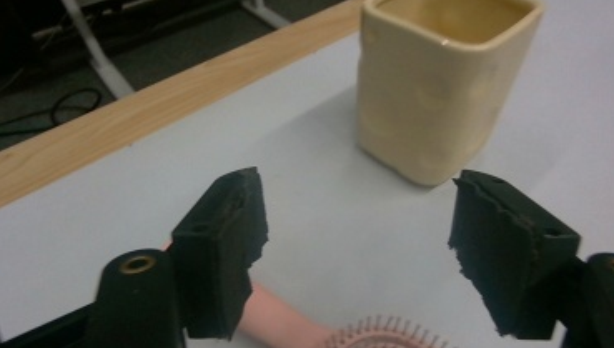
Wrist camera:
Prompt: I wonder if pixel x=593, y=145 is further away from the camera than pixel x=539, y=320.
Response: Yes

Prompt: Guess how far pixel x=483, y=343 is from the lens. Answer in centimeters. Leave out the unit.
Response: 18.2

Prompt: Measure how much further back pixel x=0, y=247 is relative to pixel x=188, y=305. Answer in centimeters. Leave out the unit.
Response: 16.6

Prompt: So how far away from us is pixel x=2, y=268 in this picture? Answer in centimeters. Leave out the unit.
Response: 22.9

